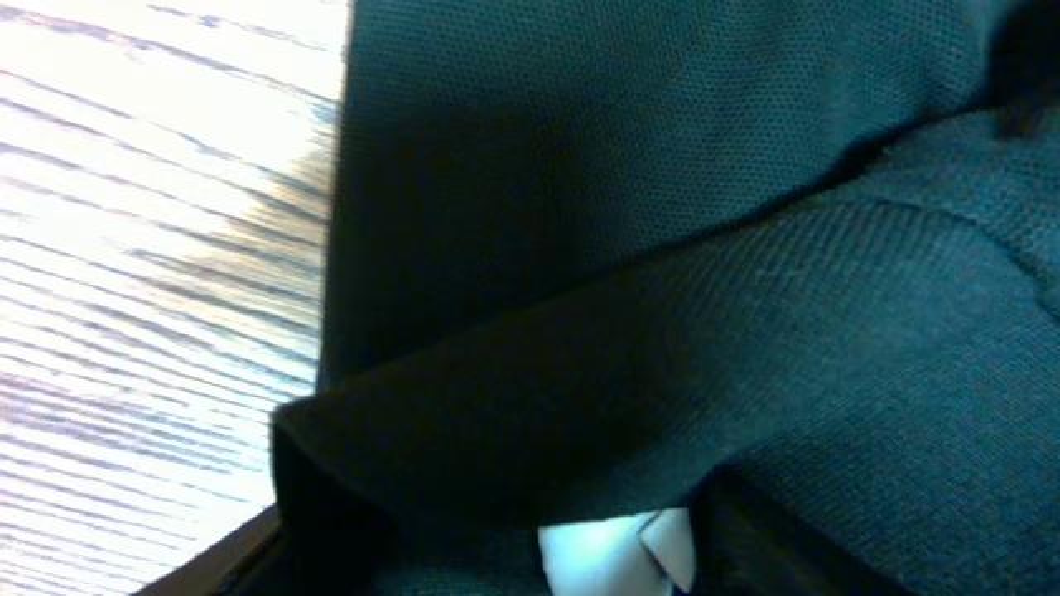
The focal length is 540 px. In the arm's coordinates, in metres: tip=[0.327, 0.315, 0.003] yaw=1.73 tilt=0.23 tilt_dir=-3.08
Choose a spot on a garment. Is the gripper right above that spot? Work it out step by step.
Garment: at (693, 254)
Going straight down, the gripper lands at: (523, 492)
Offset right in the image ≈ 0.027 m
Offset up in the image ≈ 0.042 m
Image right, in the arm's axes = (cos(yaw), sin(yaw)) = (cos(1.73), sin(1.73)) = (-0.159, 0.987)
Image up, in the arm's axes = (-sin(yaw), cos(yaw)) = (-0.987, -0.159)
Move = offset right * image right + offset up * image up = 0.027 * (-0.159, 0.987) + 0.042 * (-0.987, -0.159) = (-0.046, 0.020) m
Goal = tip + move = (0.327, 0.315) + (-0.046, 0.020) = (0.281, 0.335) m
Length of the move = sqrt((-0.046)^2 + 0.020^2) = 0.050 m
Lined up (within 0.02 m)? 0.050 >= 0.02, so no
